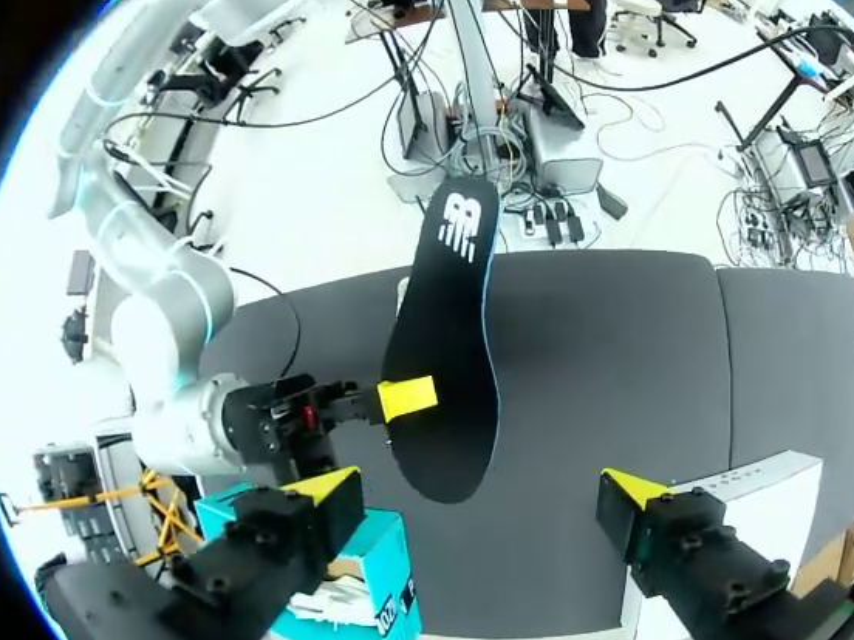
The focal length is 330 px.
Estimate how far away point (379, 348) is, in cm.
51.9
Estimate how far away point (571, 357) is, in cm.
47.4
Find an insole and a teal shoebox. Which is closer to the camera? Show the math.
Insole: pixel (443, 444), depth ≈ 23.9 cm
Teal shoebox: pixel (373, 554), depth ≈ 37.7 cm
Depths: 23.9 < 37.7
Closer to the camera: insole
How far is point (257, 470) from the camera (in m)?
0.554
